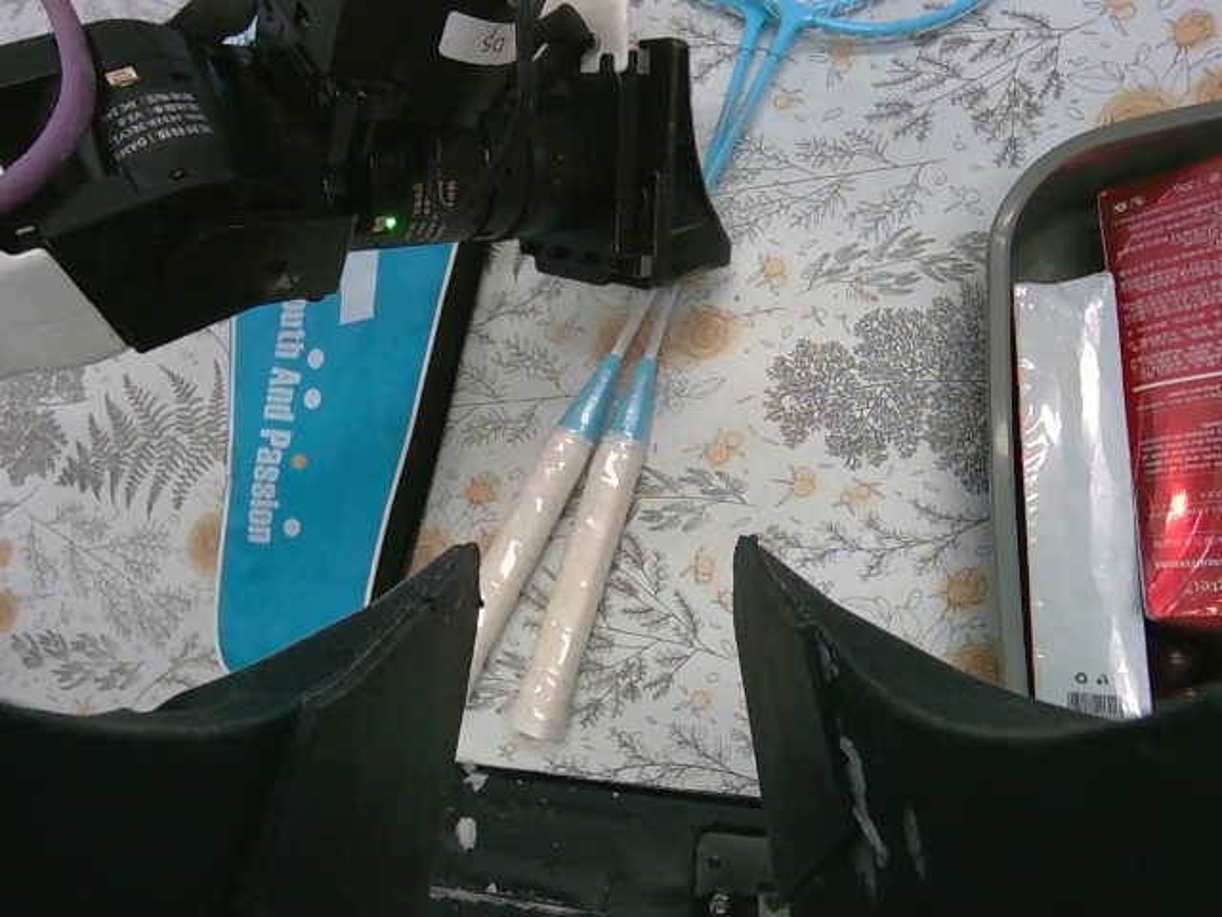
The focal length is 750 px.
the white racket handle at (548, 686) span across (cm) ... 2.6
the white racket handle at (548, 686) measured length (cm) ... 16.1
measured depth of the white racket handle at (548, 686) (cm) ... 38.7
